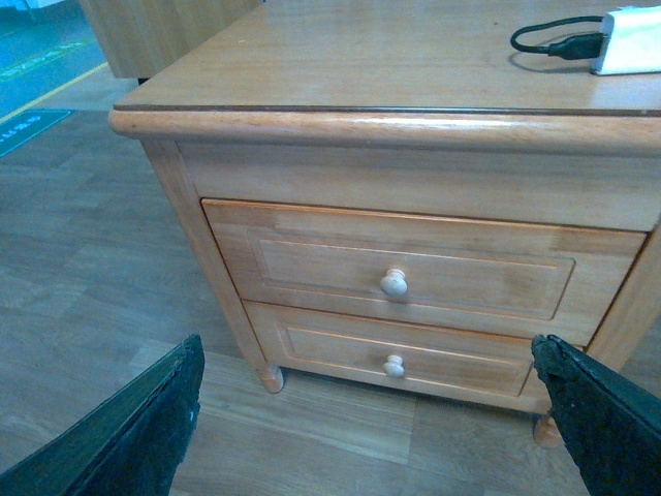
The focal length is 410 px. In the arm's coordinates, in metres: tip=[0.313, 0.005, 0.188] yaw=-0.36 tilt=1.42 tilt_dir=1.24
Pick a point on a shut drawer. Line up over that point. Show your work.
Shut drawer: pixel (413, 271)
Where the gripper would land: below the picture
Error right in the picture ~ 0.045 m
Error up in the picture ~ 0.226 m
Picture right, in the arm's axes = (cos(yaw), sin(yaw)) = (cos(-0.36), sin(-0.36)) = (0.936, -0.352)
Picture up, in the arm's axes = (-sin(yaw), cos(yaw)) = (0.352, 0.936)
Move = error right * picture right + error up * picture up = 0.045 * (0.936, -0.352) + 0.226 * (0.352, 0.936) = (0.122, 0.196) m
Goal = tip + move = (0.313, 0.005) + (0.122, 0.196) = (0.435, 0.201) m
Distance to move = sqrt(0.122**2 + 0.196**2) = 0.231 m
Lined up already (within 0.02 m)? 0.231 >= 0.02, so no
